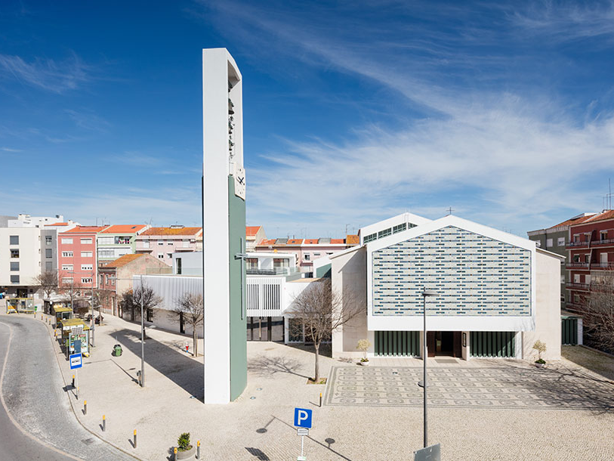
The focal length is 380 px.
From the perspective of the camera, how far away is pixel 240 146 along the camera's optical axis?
23.1 metres

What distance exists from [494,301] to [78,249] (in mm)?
65071

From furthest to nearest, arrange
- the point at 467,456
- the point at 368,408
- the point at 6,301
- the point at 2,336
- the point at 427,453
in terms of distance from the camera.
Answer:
the point at 6,301, the point at 2,336, the point at 368,408, the point at 467,456, the point at 427,453

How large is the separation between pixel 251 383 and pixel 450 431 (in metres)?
12.3

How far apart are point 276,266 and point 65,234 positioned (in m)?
45.7

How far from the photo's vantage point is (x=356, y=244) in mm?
71076

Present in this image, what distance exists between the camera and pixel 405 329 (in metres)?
29.1

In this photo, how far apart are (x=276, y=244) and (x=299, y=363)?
159ft

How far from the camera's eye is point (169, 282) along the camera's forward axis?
41529mm

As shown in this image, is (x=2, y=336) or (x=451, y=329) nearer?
(x=451, y=329)

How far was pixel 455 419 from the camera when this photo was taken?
19.3 meters

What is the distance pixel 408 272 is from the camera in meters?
29.3

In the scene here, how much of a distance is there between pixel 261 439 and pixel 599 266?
41365mm

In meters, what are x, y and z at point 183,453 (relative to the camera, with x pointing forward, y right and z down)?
(15.50, -4.97, 9.04)

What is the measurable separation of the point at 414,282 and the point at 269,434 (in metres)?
16.2

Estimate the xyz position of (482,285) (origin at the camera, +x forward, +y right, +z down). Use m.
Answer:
(28.77, 13.35, 4.16)

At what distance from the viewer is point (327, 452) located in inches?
640

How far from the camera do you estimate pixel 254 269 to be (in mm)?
37941

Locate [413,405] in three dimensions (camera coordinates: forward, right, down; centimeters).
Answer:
(2122, 595, 976)

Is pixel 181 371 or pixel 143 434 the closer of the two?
pixel 143 434

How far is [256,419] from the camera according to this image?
19.3 meters

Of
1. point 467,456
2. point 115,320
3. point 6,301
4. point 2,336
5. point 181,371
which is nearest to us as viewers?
point 467,456

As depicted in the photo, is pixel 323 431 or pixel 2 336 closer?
pixel 323 431
